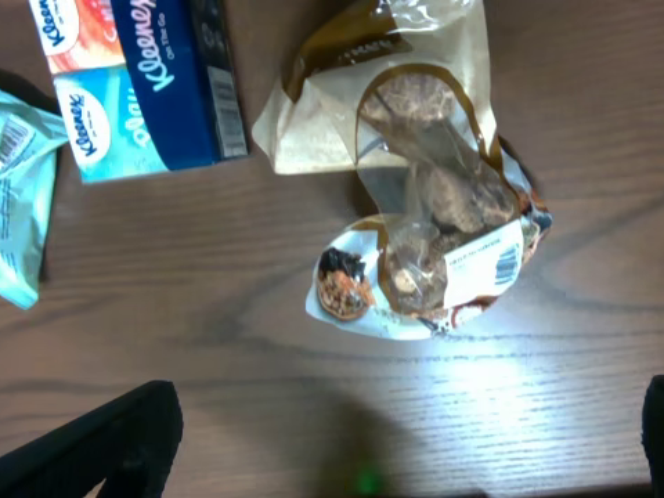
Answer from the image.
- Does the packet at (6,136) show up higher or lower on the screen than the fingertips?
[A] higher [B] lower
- [A]
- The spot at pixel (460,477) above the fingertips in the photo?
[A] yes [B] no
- [B]
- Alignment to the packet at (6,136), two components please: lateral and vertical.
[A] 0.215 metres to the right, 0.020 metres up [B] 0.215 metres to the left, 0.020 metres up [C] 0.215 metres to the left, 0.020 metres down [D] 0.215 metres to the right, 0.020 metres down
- [B]
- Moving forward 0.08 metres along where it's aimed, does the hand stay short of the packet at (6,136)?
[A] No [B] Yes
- [B]
